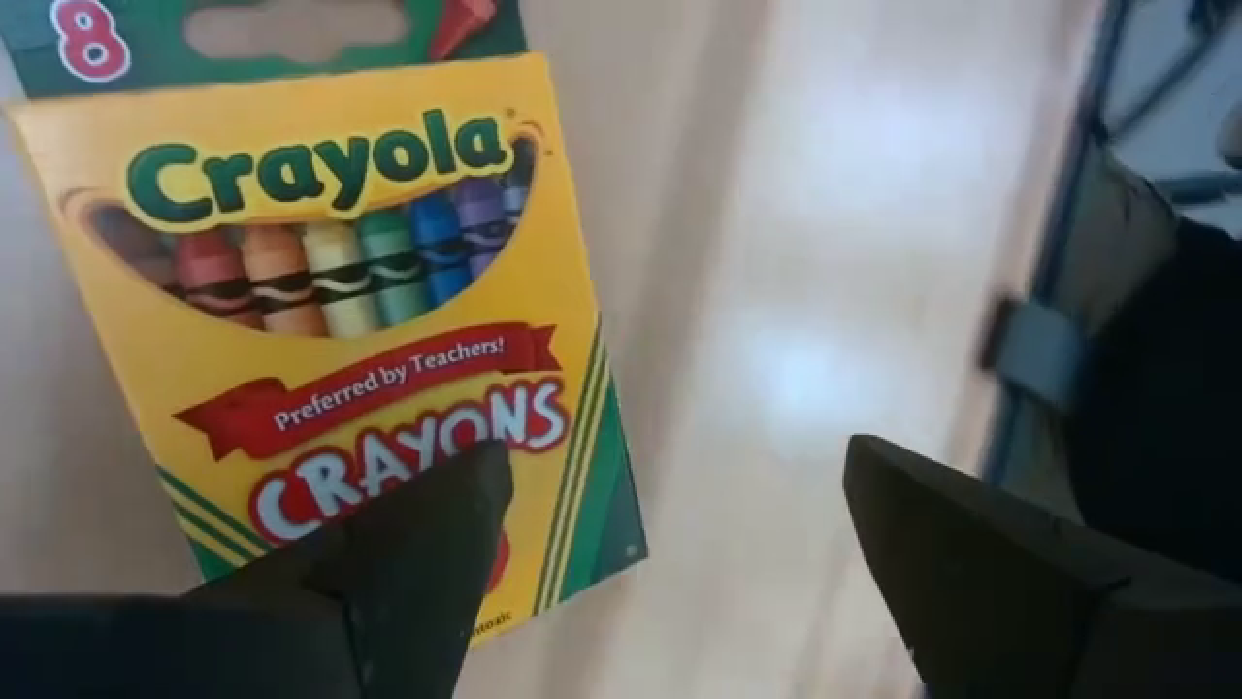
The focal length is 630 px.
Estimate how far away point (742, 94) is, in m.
0.13
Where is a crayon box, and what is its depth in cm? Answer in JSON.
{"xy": [325, 251], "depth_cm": 8.5}
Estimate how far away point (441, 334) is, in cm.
9.5
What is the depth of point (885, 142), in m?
0.16
